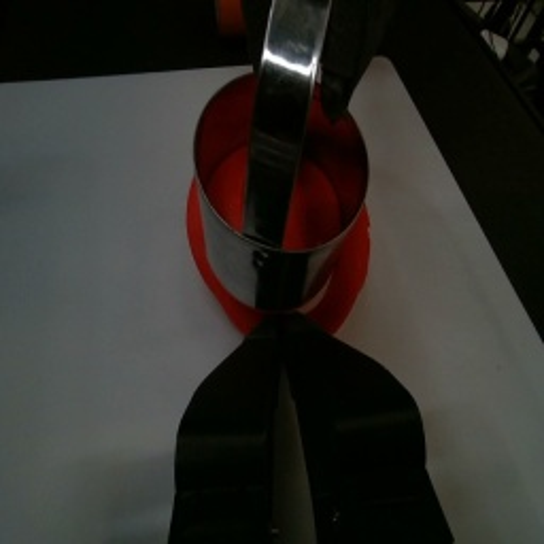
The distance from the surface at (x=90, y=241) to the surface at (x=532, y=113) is 30.9 centimeters.
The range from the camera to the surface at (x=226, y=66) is 23.1 centimeters.
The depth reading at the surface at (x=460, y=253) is 18.4 centimeters.
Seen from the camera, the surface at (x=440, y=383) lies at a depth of 15.2 centimeters.
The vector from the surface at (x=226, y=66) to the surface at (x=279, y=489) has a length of 20.3 centimeters.
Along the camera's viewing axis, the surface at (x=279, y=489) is 12.8 centimeters out.
